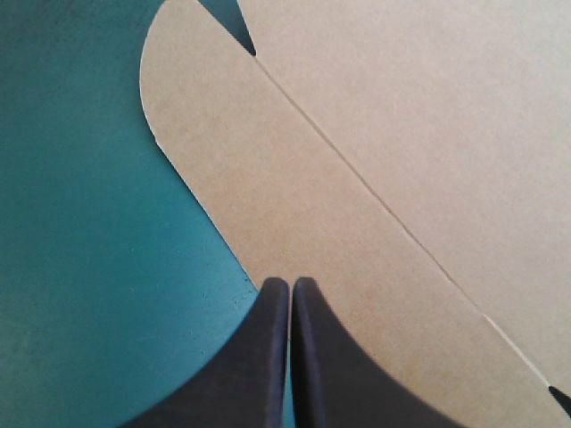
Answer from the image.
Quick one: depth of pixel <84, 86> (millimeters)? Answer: 372 mm
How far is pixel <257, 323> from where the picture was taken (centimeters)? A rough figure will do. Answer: 9 cm
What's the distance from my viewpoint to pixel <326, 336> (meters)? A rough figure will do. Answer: 0.09 m
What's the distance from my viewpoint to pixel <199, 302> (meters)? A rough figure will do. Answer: 0.29 m
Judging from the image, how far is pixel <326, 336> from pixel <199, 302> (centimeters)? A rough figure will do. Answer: 22 cm
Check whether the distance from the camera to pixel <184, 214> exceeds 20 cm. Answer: yes
